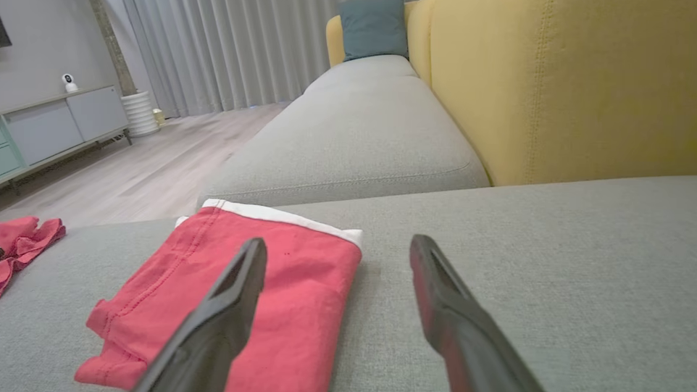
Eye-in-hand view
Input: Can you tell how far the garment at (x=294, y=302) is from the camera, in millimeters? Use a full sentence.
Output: The garment at (x=294, y=302) appears at a camera distance of 224 millimeters.
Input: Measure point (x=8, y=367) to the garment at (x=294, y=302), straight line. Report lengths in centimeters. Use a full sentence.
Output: The estimated distance from the garment at (x=294, y=302) to point (x=8, y=367) is 24.2 centimeters.
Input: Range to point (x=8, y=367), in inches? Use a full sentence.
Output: Point (x=8, y=367) is at a depth of 9.8 inches.
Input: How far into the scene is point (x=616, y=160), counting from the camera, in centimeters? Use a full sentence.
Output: In this image, the depth of point (x=616, y=160) is roughly 50.8 centimeters.
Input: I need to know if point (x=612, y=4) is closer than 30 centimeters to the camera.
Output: nope
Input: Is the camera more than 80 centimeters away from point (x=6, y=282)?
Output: nope
